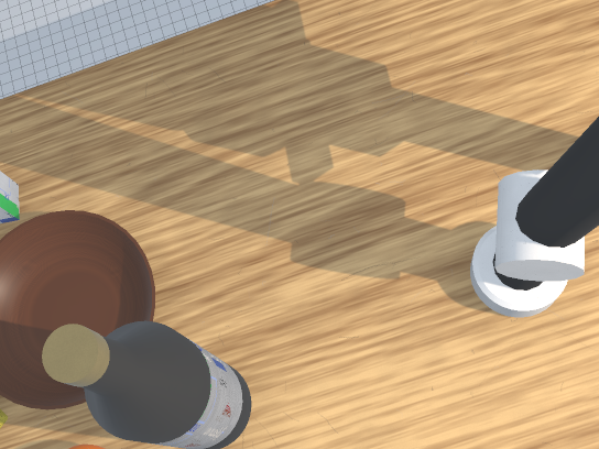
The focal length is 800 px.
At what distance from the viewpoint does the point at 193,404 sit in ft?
1.665

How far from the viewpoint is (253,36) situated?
0.792 m

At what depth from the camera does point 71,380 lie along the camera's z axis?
15.75 inches

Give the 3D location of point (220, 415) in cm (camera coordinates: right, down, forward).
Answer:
(-5.7, 13.9, 58.4)

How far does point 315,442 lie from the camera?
0.669 meters

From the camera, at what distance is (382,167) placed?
73.4 centimetres

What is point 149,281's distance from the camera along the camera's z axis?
2.276ft

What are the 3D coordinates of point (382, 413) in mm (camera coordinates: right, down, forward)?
(68, 156, 670)

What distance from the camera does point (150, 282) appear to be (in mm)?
691

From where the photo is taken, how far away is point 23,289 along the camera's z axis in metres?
0.735

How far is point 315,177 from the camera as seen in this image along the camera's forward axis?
739mm
